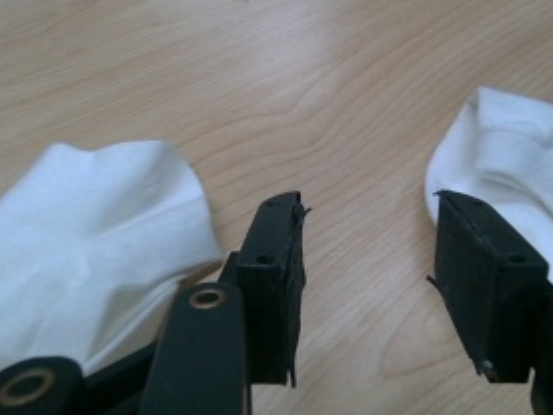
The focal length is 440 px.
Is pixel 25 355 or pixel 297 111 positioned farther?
pixel 297 111

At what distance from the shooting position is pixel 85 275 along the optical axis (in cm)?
15.2

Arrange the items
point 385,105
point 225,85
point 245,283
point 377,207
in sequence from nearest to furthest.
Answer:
point 245,283 → point 377,207 → point 385,105 → point 225,85

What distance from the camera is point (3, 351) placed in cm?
13.8

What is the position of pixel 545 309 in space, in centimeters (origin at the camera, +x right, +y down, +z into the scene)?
(4.3, 1.7, 6.6)

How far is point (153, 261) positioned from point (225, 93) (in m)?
0.10

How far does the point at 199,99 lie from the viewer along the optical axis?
222 mm

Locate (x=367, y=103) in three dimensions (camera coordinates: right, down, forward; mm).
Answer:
(45, -51, 208)

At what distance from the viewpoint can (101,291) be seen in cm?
14.6

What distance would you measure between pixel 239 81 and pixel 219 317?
178mm

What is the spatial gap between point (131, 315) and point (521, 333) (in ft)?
0.39

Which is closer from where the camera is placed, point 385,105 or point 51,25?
point 385,105

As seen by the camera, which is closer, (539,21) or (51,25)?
(539,21)

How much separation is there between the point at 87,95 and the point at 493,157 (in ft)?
0.65

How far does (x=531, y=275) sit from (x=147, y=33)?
249 millimetres

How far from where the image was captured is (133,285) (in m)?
0.15

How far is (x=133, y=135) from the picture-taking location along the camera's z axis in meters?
0.21

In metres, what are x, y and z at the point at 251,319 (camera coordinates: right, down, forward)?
(-0.004, 0.020, 0.077)

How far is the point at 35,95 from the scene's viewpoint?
0.776ft

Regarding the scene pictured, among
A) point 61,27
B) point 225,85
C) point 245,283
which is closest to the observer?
point 245,283

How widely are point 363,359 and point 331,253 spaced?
41 millimetres

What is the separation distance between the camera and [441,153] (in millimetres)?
172

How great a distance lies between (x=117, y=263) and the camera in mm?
155
